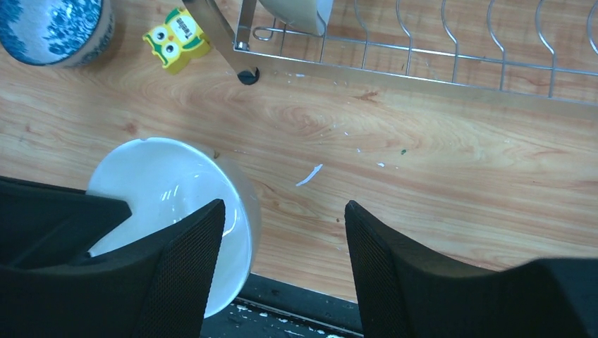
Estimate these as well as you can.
the blue floral bowl near x=56, y=32 along-axis offset from the fingertips	25.7 centimetres
the yellow owl block left/right of gripper	left
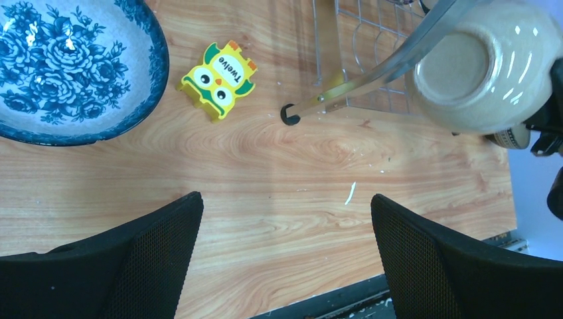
the blue floral bowl near x=85, y=66 along-axis offset from the fingertips	10.1 centimetres
the blue floral bowl near x=85, y=66 left/right of gripper	left
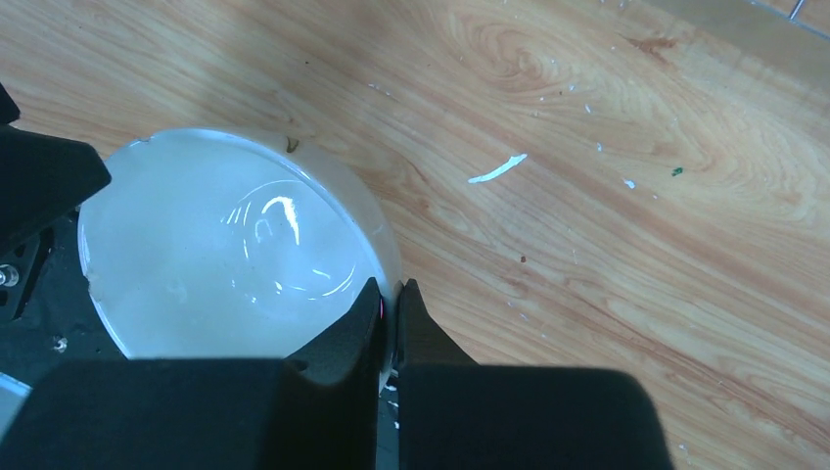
the white bowl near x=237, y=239 along-axis offset from the fingertips	3.0 centimetres
the white bowl left/right of gripper	left
